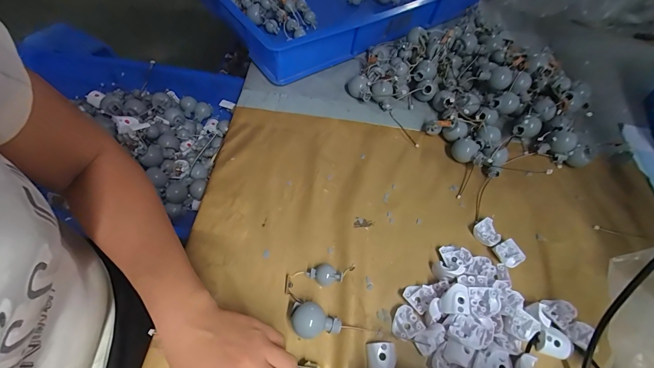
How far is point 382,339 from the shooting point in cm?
34.4

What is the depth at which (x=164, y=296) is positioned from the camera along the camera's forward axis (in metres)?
0.271

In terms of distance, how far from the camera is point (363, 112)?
1.822 ft

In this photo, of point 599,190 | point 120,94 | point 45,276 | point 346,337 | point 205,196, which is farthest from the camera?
point 120,94

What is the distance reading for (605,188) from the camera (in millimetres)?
516

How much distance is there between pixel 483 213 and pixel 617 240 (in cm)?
20.2

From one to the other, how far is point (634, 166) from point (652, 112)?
0.707 ft

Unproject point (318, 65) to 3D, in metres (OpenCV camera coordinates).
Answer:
(-0.015, -0.222, 0.586)

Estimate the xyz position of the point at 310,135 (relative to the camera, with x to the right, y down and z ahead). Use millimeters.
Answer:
(-26, -77, 504)

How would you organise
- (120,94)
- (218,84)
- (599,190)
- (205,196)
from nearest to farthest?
(205,196), (599,190), (120,94), (218,84)

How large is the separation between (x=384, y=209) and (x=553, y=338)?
0.239 m

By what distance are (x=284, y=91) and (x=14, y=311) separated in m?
0.468

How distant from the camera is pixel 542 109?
535mm

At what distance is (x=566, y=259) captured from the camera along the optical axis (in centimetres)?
42.6

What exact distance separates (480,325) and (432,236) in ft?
0.397

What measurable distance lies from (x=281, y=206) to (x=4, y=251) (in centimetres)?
29.0

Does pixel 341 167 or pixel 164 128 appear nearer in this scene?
pixel 341 167

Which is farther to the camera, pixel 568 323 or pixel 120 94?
pixel 120 94

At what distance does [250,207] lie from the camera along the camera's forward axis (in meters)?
0.430

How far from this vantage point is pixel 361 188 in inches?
17.91

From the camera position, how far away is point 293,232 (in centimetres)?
41.6

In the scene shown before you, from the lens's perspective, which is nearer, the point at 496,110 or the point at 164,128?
the point at 496,110

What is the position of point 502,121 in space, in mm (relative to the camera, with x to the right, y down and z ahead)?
(331, -117, 590)
